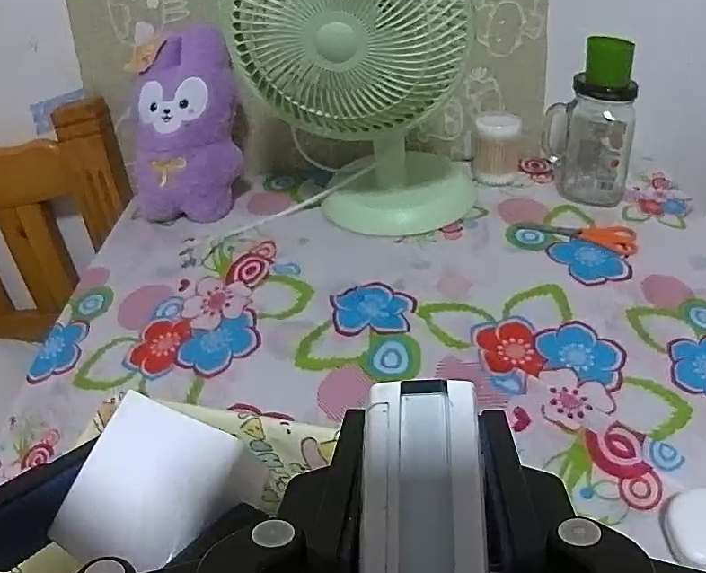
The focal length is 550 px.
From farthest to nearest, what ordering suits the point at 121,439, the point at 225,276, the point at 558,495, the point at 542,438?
the point at 225,276, the point at 542,438, the point at 121,439, the point at 558,495

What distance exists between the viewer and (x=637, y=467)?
0.309m

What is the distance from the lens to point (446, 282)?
19.31 inches

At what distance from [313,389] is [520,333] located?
16.9 centimetres

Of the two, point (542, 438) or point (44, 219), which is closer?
point (542, 438)

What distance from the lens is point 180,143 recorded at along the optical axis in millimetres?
577

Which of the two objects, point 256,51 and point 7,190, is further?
point 7,190

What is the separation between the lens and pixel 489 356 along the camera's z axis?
40.5 centimetres

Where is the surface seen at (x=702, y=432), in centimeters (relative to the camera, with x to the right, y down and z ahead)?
(24.2, 10.4, 32.1)

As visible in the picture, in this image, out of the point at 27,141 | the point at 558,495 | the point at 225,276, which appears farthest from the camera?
the point at 27,141

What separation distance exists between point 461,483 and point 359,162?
60.0 centimetres

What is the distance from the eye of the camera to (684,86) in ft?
2.022

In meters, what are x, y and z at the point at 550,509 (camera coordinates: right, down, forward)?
(0.032, 0.038, 0.083)

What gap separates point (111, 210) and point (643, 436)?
0.663m

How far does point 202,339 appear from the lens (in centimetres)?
46.1

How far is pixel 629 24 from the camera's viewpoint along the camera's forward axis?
575 millimetres

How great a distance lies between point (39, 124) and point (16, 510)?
0.716 metres

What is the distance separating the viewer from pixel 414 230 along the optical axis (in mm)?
559

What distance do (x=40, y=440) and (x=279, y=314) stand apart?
0.765 feet

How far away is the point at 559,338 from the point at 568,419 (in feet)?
0.282

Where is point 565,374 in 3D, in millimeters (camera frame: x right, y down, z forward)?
(157, 66, 387)

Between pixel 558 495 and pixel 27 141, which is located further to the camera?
pixel 27 141

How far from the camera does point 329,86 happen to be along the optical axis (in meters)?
0.441
